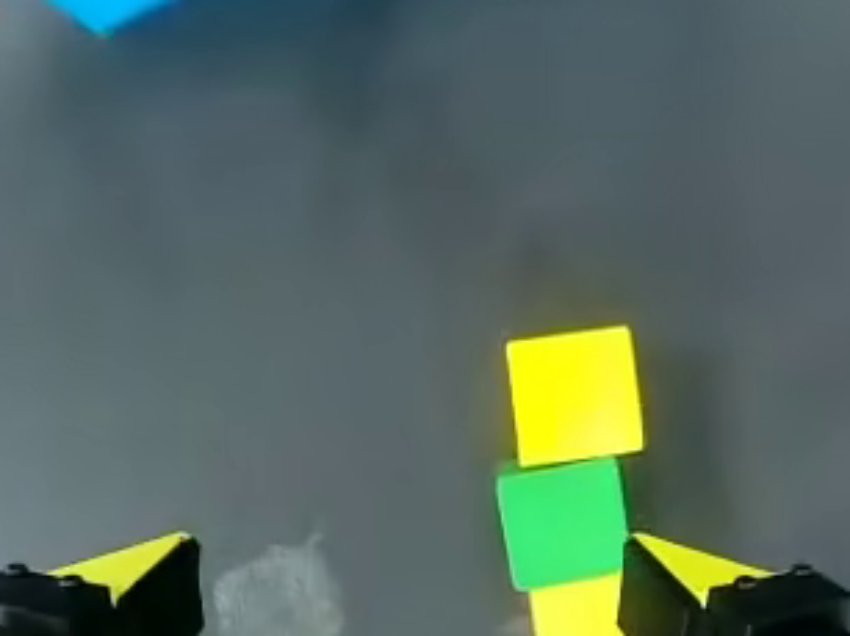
Query: Would pulling the yellow cube near (571,396) to the right bring it closer to the centre of the photo?
Result: No
Query: Suppose the image is mirrored top-to-bottom; is the loose green cube near (563,521) then positioned lower in it than the yellow cube near (571,396)?
Result: No
Query: If you spun the picture half a turn, which of the yellow cube near (571,396) or the loose green cube near (563,521) would sit higher in the frame?
Result: The loose green cube
